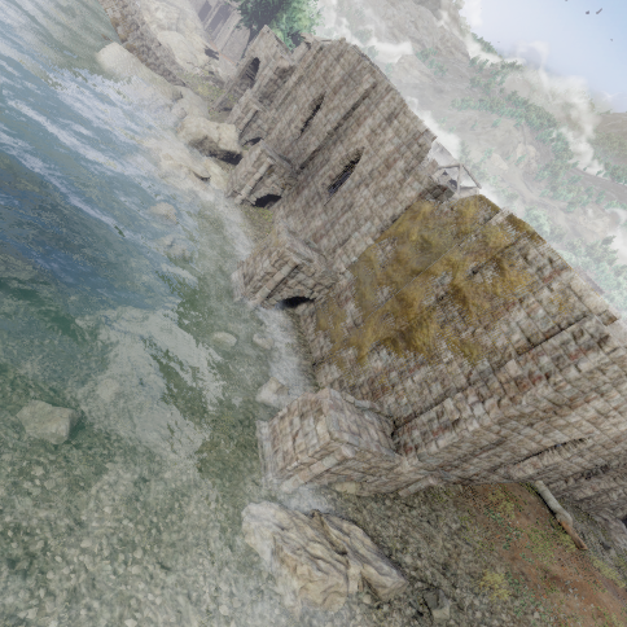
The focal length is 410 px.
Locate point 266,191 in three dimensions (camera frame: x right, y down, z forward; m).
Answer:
(-3.13, -7.67, 26.68)

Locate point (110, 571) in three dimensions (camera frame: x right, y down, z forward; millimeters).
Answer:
(-4482, 5704, 8356)

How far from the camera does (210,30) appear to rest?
2670 inches

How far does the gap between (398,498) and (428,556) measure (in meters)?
2.03

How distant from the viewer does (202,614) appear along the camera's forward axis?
8.84 meters

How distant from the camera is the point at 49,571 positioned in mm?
7625

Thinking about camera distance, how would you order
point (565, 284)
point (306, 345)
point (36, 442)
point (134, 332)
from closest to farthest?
point (36, 442)
point (565, 284)
point (134, 332)
point (306, 345)

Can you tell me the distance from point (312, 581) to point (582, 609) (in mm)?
10555

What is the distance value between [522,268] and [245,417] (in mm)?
10336

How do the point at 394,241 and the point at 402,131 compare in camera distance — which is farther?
the point at 402,131

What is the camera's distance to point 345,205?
72.6 ft

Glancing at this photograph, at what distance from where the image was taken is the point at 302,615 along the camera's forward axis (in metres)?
10.2

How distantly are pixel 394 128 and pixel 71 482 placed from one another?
20611 millimetres

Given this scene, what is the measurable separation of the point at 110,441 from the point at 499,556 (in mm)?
13755

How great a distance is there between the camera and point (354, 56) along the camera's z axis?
27.6 metres

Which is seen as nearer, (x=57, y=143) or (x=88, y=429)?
(x=88, y=429)

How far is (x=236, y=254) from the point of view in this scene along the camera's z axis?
2243 centimetres

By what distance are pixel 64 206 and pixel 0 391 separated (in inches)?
393

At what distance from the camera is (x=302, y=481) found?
1272 cm

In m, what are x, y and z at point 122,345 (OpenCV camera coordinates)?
(-6.58, 1.10, 13.56)

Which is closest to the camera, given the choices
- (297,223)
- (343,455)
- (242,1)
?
(343,455)

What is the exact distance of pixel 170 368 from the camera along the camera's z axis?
1412 centimetres

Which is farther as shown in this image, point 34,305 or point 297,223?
point 297,223
